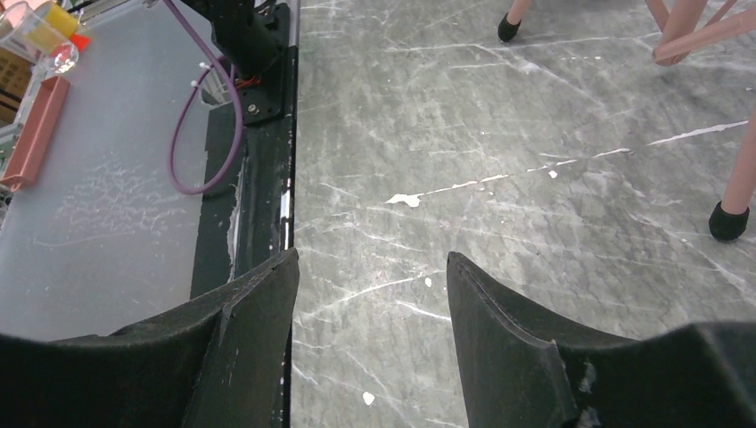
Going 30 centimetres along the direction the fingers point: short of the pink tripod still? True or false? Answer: False
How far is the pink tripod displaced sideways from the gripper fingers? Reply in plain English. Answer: 21 centimetres to the right.
